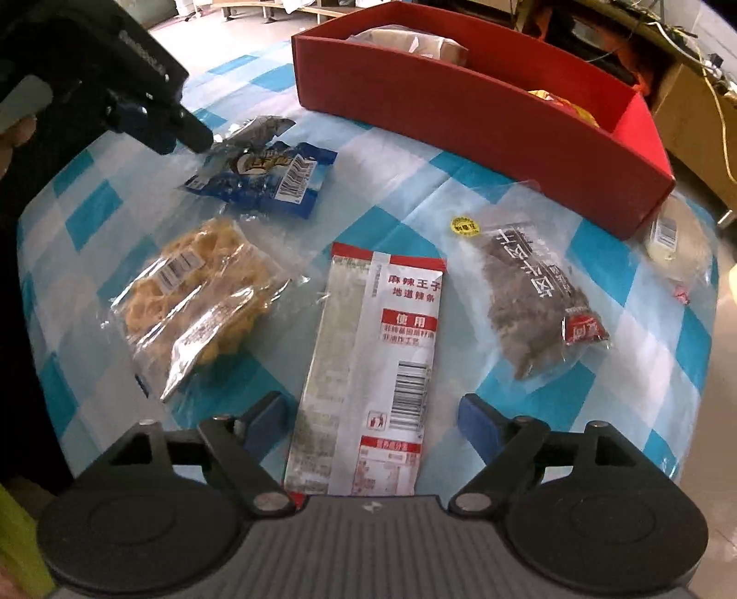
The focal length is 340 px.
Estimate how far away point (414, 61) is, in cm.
17.2
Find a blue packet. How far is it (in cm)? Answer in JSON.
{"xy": [280, 177], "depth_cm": 19.0}
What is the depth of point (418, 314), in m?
0.171
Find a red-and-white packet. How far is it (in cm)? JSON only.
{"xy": [359, 429], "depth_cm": 14.9}
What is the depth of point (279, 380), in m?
0.157
